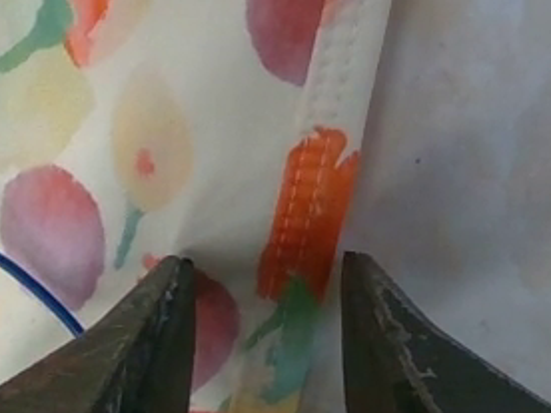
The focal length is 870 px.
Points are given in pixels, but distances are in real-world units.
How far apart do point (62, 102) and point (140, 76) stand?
13 mm

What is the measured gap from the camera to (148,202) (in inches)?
5.47

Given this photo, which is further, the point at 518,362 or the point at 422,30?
the point at 518,362

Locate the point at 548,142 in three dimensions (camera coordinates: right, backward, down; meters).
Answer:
(0.046, -0.144, -0.011)

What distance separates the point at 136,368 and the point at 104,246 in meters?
0.050

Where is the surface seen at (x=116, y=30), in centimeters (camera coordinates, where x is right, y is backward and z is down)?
(-2.4, -12.8, -2.6)

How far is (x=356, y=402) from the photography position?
0.424 ft

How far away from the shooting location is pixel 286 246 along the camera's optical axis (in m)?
0.146

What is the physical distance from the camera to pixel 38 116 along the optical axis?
5.30 inches

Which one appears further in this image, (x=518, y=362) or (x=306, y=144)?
(x=518, y=362)

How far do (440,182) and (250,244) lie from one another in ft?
0.112

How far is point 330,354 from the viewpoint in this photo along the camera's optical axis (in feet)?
0.541

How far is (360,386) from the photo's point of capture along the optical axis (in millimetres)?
124

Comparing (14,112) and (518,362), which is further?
(518,362)

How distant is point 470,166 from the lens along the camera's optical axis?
14.6 centimetres

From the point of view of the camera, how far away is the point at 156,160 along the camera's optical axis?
136mm

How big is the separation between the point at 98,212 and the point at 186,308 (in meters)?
0.022
